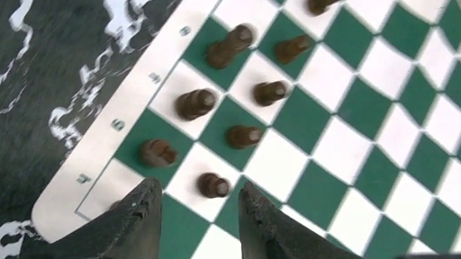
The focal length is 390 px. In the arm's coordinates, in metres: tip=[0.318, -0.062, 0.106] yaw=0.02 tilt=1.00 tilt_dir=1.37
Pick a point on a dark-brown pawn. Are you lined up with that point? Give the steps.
Dark-brown pawn: at (212, 185)
Where the gripper would land if lowered vertically: (153, 183)
Error right in the picture ≈ 0.030 m
Error up in the picture ≈ -0.001 m
Picture right, in the arm's axes = (cos(yaw), sin(yaw)) = (cos(0.02), sin(0.02)) = (1.000, 0.020)
Picture up, in the arm's axes = (-sin(yaw), cos(yaw)) = (-0.020, 1.000)
Move = error right × picture right + error up × picture up = 0.030 × (1.000, 0.020) + (-0.001) × (-0.020, 1.000) = (0.030, 0.000) m
Goal = tip + move = (0.318, -0.062) + (0.030, 0.000) = (0.348, -0.062) m
Length of the move = √(0.030² + 0.000²) = 0.030 m
Lined up (within 0.02 m)? 0.030 ≥ 0.02, so no
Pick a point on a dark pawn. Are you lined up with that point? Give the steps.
Dark pawn: at (271, 93)
Where the gripper would land if lowered vertically: (153, 183)
Error right in the picture ≈ 0.068 m
Error up in the picture ≈ 0.056 m
Picture right, in the arm's axes = (cos(yaw), sin(yaw)) = (cos(0.02), sin(0.02)) = (1.000, 0.020)
Picture up, in the arm's axes = (-sin(yaw), cos(yaw)) = (-0.020, 1.000)
Move = error right × picture right + error up × picture up = 0.068 × (1.000, 0.020) + 0.056 × (-0.020, 1.000) = (0.067, 0.057) m
Goal = tip + move = (0.318, -0.062) + (0.067, 0.057) = (0.385, -0.005) m
Length of the move = √(0.067² + 0.057²) = 0.088 m
Lined up (within 0.02 m)? 0.088 ≥ 0.02, so no
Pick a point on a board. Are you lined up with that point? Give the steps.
Board: at (401, 156)
Where the gripper would land if lowered vertically: (153, 183)
Error right in the picture ≈ 0.186 m
Error up in the picture ≈ 0.018 m
Picture right, in the arm's axes = (cos(yaw), sin(yaw)) = (cos(0.02), sin(0.02)) = (1.000, 0.020)
Picture up, in the arm's axes = (-sin(yaw), cos(yaw)) = (-0.020, 1.000)
Move = error right × picture right + error up × picture up = 0.186 × (1.000, 0.020) + 0.018 × (-0.020, 1.000) = (0.186, 0.022) m
Goal = tip + move = (0.318, -0.062) + (0.186, 0.022) = (0.504, -0.040) m
Length of the move = √(0.186² + 0.022²) = 0.187 m
Lined up (within 0.02 m)? 0.187 ≥ 0.02, so no
